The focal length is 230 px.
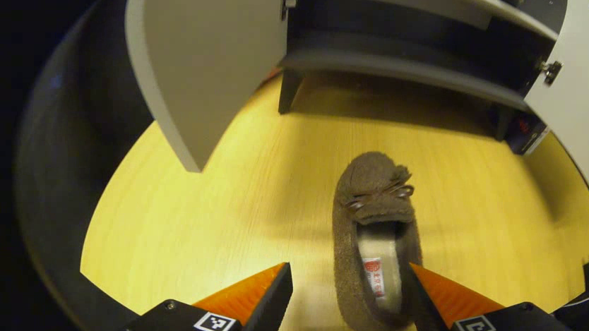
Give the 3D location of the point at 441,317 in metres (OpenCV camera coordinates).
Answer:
(0.061, 0.080, 0.064)

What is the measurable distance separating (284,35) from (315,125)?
0.193 metres

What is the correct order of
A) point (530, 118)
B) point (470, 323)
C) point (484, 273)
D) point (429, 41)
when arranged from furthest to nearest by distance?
point (429, 41) > point (530, 118) > point (484, 273) > point (470, 323)

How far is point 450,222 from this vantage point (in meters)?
0.254

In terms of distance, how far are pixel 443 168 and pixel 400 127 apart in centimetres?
12.8

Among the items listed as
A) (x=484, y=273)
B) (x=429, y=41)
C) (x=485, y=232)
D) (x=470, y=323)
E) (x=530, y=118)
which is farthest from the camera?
(x=429, y=41)

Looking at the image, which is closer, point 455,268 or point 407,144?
point 455,268

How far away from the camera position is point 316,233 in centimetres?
26.8

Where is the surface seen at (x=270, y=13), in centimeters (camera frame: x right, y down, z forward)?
(-4.3, -20.4, 21.3)

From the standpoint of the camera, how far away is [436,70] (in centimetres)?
31.4

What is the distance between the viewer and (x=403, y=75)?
31.4 centimetres

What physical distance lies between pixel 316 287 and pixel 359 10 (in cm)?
66.9

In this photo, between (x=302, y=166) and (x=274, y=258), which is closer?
(x=274, y=258)

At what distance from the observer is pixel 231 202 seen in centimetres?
30.9

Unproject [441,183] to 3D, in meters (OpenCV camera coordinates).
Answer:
(0.230, 0.030, 0.303)

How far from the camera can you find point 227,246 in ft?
0.865

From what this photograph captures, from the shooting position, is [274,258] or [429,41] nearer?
[274,258]

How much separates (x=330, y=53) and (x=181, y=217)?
1.237ft

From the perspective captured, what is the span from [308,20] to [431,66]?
1.178 ft

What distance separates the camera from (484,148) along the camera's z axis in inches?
13.74

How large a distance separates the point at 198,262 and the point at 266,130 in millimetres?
271

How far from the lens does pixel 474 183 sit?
0.293m

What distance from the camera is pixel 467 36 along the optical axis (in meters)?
0.397
